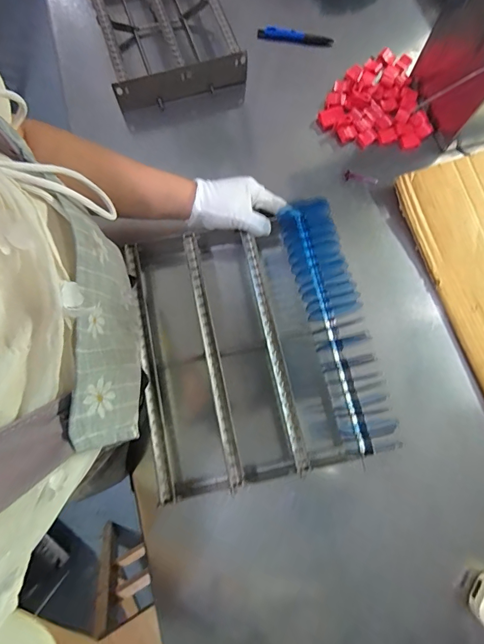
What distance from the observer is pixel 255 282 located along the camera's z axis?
486 mm

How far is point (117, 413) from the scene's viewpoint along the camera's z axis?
0.923ft

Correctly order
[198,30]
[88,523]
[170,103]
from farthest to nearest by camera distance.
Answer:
[88,523] → [198,30] → [170,103]

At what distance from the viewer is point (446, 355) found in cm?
53.5

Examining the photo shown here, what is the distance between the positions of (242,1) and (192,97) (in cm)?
21.9

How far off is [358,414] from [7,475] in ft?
1.182

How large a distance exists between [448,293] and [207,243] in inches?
13.68

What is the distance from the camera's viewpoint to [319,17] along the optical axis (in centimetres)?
64.7

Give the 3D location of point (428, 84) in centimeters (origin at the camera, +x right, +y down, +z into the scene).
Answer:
(29.5, -37.7, 58.1)

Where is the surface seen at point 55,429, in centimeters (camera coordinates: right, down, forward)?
(-11.0, 6.2, 23.5)

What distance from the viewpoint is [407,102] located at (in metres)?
0.601

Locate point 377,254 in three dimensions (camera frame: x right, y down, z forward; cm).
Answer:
(19.9, -10.3, 56.5)

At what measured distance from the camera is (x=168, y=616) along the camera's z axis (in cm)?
52.7

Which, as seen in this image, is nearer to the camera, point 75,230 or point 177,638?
point 75,230

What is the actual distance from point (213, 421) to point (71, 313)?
0.676m

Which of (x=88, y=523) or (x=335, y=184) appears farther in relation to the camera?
(x=88, y=523)

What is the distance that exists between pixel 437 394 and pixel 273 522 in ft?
0.946

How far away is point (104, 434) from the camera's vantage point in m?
0.266

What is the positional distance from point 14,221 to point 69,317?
0.064 metres

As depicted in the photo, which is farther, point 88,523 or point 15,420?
point 88,523

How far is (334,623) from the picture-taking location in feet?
1.674

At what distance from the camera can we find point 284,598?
0.540 meters

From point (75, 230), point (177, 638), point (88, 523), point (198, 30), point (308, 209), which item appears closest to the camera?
point (75, 230)
